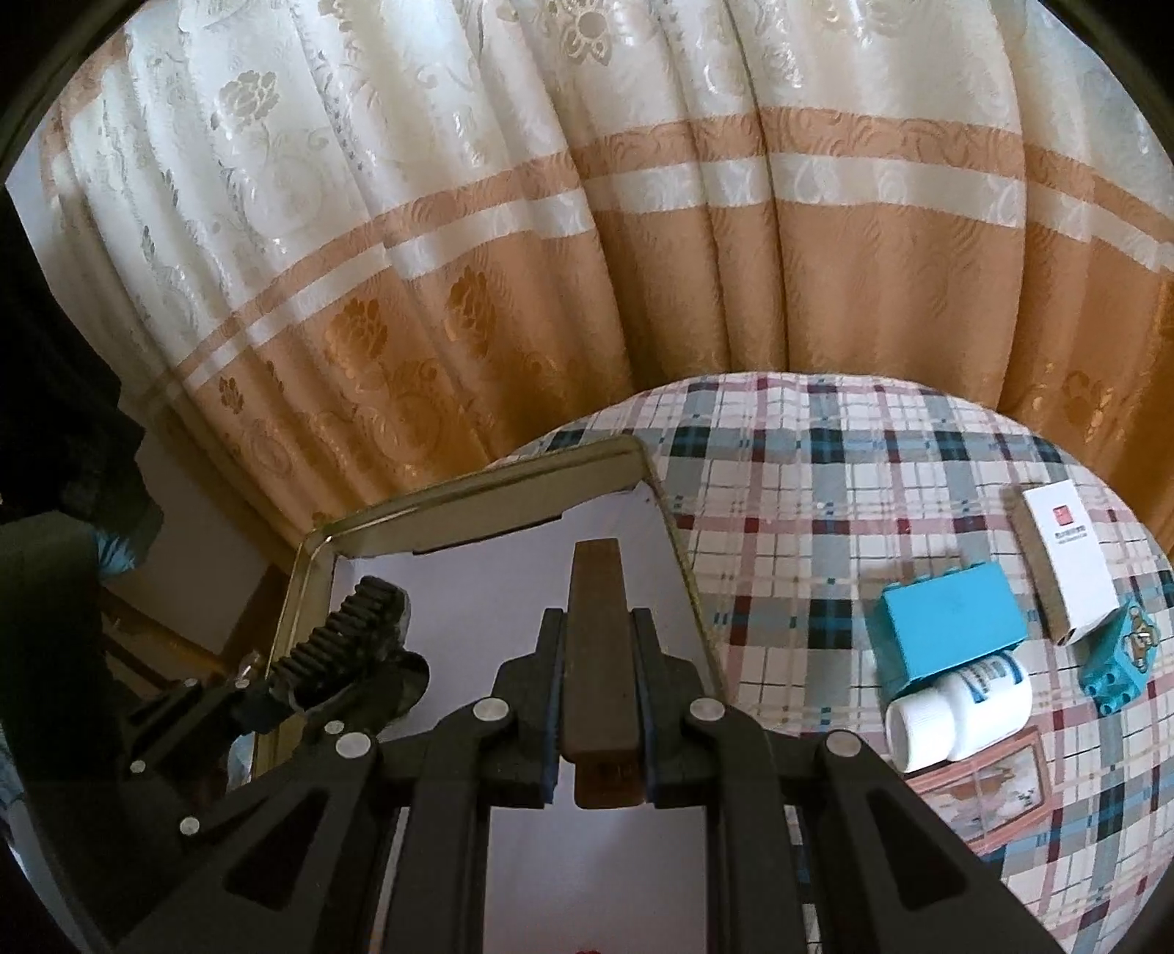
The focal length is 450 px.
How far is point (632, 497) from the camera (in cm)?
22.8
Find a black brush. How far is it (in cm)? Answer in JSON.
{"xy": [342, 635], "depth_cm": 14.6}
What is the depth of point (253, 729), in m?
0.11
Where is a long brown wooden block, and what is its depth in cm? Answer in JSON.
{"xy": [599, 646], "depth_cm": 9.9}
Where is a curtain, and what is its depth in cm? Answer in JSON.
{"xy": [588, 221], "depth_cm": 28.4}
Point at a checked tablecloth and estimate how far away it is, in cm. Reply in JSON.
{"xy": [808, 478], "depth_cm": 22.5}
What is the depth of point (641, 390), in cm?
40.1
